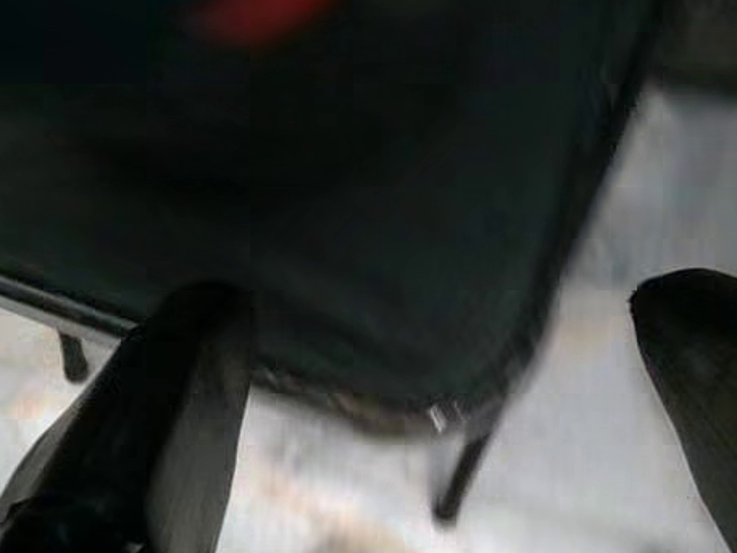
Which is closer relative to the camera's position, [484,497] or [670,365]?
[670,365]

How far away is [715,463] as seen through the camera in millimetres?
85

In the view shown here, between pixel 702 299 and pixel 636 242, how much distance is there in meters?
0.75

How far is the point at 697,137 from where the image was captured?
841mm

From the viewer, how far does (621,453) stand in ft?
2.25

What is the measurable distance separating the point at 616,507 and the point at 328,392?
499 millimetres

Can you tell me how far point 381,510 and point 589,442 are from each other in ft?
0.74

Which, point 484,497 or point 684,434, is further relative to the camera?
point 484,497

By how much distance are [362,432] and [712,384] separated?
8.92 inches

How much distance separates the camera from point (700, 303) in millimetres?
87

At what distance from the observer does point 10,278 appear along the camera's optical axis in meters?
0.33

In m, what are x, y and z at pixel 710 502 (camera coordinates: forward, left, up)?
(0.087, -0.045, -0.030)

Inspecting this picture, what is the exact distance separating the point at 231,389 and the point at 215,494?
0.01 metres

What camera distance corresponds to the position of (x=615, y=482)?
68.0 centimetres

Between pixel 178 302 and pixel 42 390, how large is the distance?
2.348 feet

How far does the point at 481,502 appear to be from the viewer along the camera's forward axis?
0.68 m

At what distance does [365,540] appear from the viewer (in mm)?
669

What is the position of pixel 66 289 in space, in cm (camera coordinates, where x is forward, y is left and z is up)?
(31.9, 14.9, -0.6)

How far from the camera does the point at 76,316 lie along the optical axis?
316mm

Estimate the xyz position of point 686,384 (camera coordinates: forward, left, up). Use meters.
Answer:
(0.090, -0.043, -0.015)
